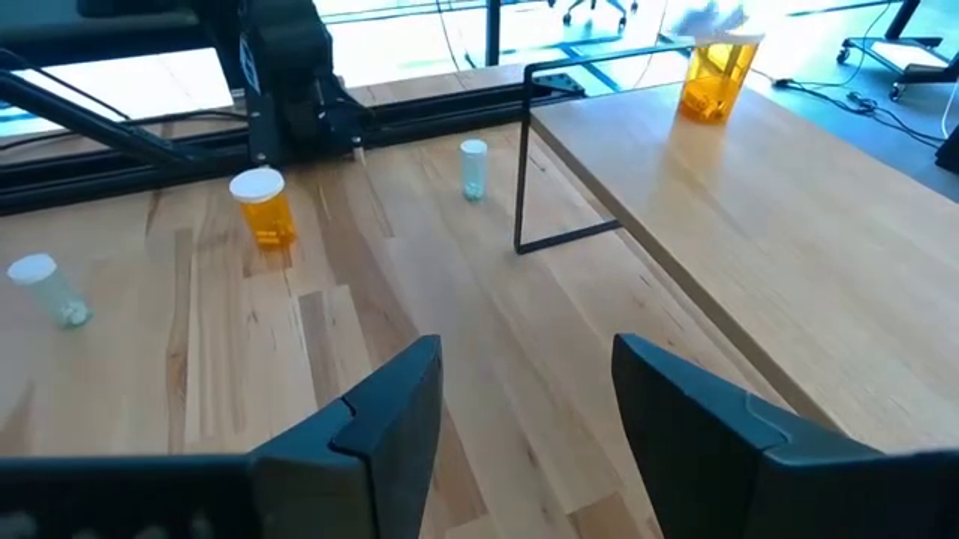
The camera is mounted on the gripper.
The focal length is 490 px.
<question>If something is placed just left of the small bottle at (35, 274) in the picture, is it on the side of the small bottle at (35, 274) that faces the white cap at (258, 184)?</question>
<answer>no</answer>
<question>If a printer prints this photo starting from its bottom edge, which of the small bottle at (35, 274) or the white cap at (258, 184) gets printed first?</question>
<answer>the small bottle</answer>
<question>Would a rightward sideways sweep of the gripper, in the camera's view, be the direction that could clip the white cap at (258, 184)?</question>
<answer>no</answer>
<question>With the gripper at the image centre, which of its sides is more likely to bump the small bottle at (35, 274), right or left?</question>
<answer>left</answer>
